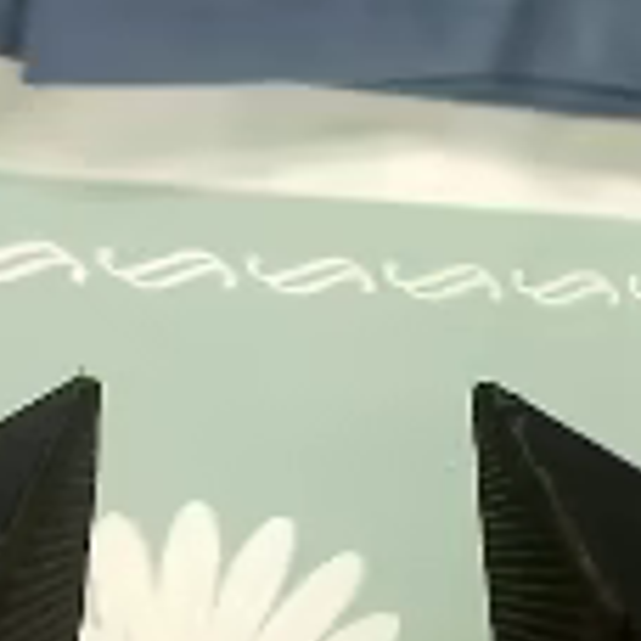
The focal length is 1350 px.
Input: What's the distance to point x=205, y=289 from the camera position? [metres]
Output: 0.306 metres or so.
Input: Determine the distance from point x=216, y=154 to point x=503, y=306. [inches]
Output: I'd say 3.3 inches.
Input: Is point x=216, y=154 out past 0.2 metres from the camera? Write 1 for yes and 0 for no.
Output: 1
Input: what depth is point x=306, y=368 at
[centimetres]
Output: Close to 31.9 centimetres.
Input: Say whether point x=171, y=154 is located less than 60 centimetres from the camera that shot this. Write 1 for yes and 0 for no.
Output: 1
